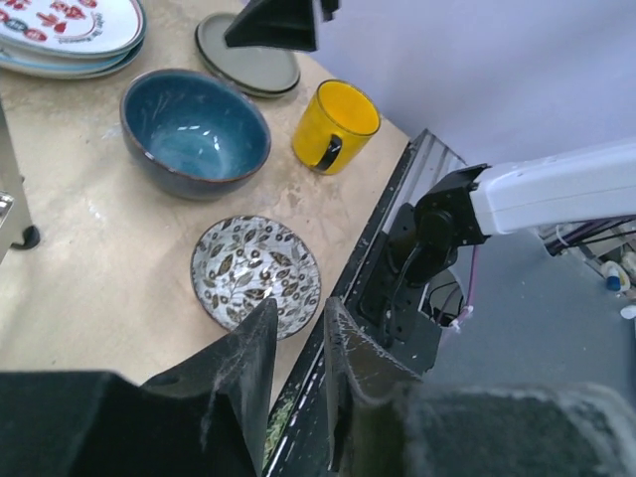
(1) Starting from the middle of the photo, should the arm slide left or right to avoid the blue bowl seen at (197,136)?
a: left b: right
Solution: b
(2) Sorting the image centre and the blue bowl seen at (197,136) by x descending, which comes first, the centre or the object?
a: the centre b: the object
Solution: a
